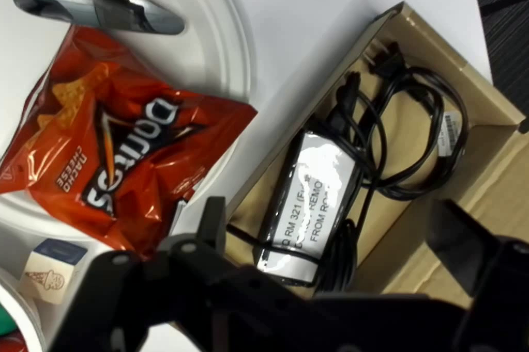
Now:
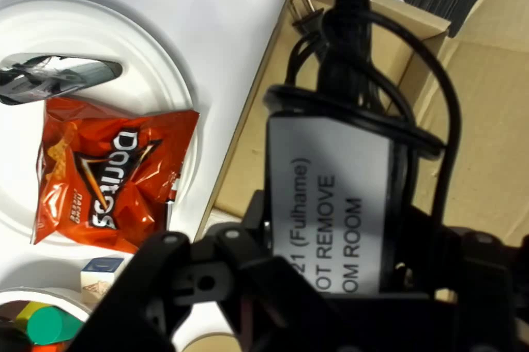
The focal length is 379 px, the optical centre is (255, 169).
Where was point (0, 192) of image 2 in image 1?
out of view
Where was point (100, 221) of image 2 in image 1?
[97, 198]
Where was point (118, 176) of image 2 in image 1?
[141, 151]
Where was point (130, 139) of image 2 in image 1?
[166, 111]
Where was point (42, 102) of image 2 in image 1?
[68, 26]
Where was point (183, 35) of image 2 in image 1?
[262, 20]
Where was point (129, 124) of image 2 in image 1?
[170, 93]
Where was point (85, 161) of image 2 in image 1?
[106, 117]
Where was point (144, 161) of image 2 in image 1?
[175, 143]
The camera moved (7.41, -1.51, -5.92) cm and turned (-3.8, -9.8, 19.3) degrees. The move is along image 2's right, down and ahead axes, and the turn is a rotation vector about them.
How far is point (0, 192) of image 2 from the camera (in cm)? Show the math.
Match in image 1: out of view, so can't triangulate
Estimated depth: about 34.4 cm
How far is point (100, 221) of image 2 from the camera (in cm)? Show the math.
Match in image 1: (97, 198)
Lens distortion: small
Corrected for the turn = (97, 198) rotated by (3.8, 9.8, -19.3) degrees = (181, 210)
Disparity in x = 181 - 100 = 81 px
Pixels from centre = 181 - 255 = -74 px
Depth = (focal length * move right - pixels from centre * move ahead) / disparity = (379 * 7.41 - (-74) * (-5.92)) / 81 = (2808.39 - 438.08) / 81 = 2370.31 / 81 = 29.3 cm
